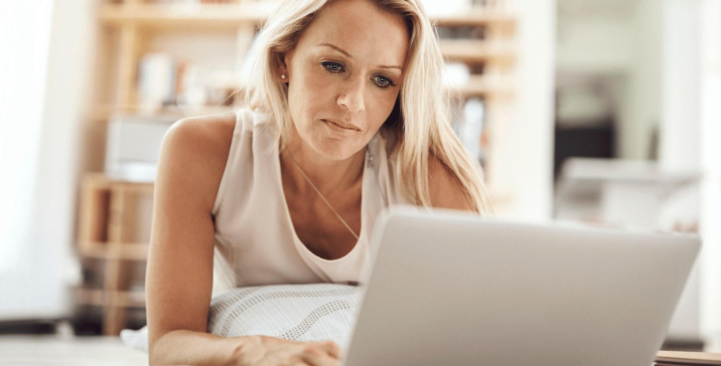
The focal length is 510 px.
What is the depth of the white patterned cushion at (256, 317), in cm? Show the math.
Endpoints: (122, 330), (353, 327)
Physical span: about 34.8 cm
Span in the image = sqrt((353 - 122)^2 + (330 - 327)^2) = 231 px
Depth = focal length * physical span / span in the image = 510 * 34.8 / 231 = 76.8 cm
